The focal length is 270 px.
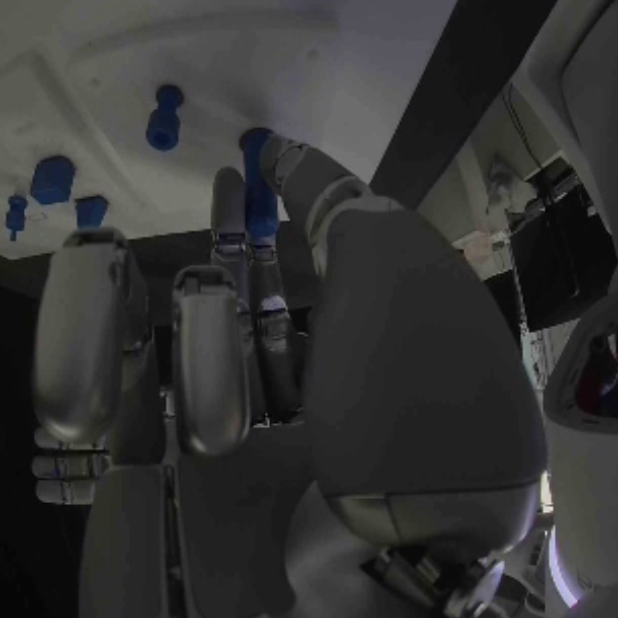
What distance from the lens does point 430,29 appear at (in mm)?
84

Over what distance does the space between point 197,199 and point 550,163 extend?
107.5 cm

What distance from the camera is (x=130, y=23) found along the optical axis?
62 millimetres

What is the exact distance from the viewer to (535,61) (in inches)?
6.71

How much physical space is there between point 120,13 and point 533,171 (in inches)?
42.74

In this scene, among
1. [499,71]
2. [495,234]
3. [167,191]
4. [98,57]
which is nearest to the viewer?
[98,57]

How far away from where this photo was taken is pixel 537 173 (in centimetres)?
70.0

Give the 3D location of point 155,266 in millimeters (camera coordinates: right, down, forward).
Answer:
(-170, -34, 272)

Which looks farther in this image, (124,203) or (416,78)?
(124,203)

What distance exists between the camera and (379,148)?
0.524ft

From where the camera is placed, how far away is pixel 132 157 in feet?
0.393

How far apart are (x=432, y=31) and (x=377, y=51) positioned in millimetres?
26

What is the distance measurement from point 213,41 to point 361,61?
0.064 m

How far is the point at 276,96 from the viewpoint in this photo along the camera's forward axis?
106 millimetres

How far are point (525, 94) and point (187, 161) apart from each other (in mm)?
327

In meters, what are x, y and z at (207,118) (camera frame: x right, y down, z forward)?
(-0.048, -0.070, 0.110)

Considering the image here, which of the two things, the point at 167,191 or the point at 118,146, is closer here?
the point at 118,146

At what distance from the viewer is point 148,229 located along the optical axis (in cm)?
19.5

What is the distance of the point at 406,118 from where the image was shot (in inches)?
5.40

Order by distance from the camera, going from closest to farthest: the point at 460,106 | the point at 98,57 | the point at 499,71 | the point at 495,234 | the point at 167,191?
the point at 98,57 < the point at 499,71 < the point at 460,106 < the point at 167,191 < the point at 495,234

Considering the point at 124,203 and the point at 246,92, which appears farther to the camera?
the point at 124,203

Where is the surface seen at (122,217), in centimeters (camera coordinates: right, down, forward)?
(-13.7, -4.9, 16.7)

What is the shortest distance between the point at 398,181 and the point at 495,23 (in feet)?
0.417
